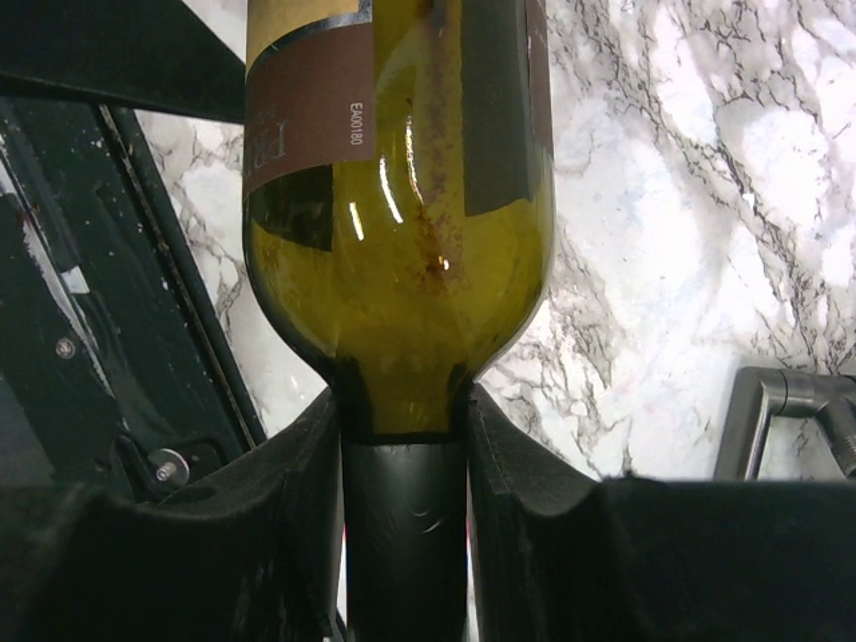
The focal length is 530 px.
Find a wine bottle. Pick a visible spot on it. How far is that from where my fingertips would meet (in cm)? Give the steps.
Where the fingertips would meet: at (411, 393), depth ≈ 14.9 cm
Wine bottle: at (399, 139), depth ≈ 9.5 cm
Forward = object depth − fingertip depth = 9.5 − 14.9 = -5.4 cm
Right of the fingertips ≈ 0.0 cm
Down from the fingertips ≈ -5.3 cm
Straight-line distance = √(forward² + right² + down²) = √((-5.4)² + 0.0² + (-5.3)²) = 7.6 cm
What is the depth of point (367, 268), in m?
0.099
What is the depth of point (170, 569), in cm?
5.0
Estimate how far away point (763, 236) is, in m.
0.291
